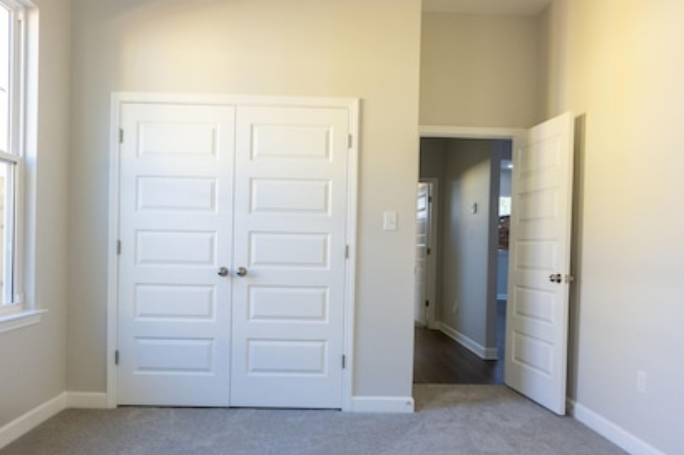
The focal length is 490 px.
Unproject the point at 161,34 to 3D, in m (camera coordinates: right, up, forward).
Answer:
(-1.15, 1.22, 3.18)

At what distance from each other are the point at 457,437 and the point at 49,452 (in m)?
2.17

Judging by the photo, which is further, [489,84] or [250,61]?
[489,84]

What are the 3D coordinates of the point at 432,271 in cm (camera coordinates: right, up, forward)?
(122, -62, 670)

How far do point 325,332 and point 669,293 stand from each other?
1898mm

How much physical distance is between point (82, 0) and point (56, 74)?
0.55 meters

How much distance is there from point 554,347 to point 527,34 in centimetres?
237

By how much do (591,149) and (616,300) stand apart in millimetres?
950

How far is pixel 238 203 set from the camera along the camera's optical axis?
315 centimetres

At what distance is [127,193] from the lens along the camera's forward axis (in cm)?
313

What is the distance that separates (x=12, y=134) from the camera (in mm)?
2688

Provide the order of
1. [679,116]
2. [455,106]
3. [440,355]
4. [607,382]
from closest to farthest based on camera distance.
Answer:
[679,116] < [607,382] < [455,106] < [440,355]

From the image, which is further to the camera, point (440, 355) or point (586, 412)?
point (440, 355)

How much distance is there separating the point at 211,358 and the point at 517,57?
125 inches

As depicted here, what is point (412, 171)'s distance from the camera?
323 centimetres

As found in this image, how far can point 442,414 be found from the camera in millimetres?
3145

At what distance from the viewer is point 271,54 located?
10.5 feet

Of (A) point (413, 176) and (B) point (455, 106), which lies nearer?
(A) point (413, 176)

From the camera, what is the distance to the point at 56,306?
298 centimetres

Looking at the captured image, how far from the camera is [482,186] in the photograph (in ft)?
17.2

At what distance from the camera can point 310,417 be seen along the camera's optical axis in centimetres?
301

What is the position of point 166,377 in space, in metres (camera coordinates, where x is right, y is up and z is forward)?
(-1.15, -0.98, 3.12)

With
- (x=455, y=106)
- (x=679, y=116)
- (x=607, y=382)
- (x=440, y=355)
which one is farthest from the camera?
(x=440, y=355)
